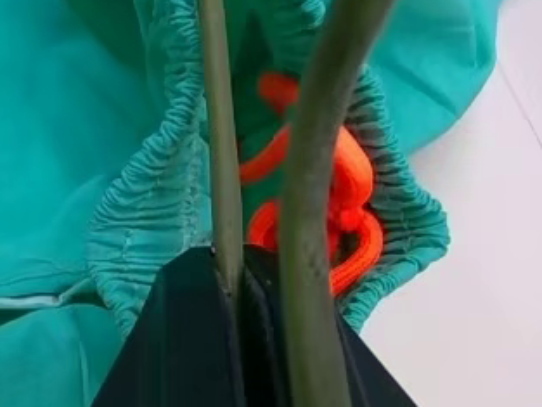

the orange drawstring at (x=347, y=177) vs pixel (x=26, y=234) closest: the orange drawstring at (x=347, y=177)
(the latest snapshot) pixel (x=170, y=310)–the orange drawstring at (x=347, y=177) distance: 1.7 inches
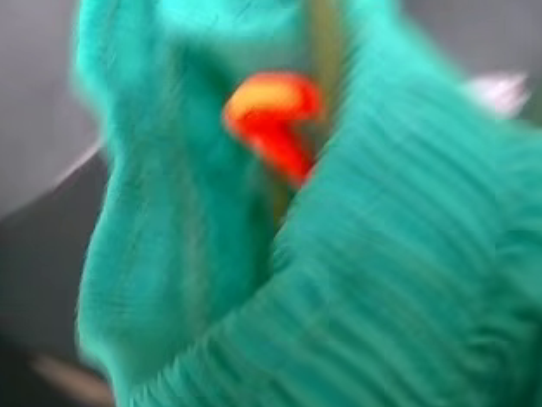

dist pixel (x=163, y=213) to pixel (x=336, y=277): 1.6 inches
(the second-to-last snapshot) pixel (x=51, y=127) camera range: 6.8 inches
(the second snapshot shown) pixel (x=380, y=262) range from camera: 3.3 inches
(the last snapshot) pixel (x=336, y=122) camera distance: 3.7 inches
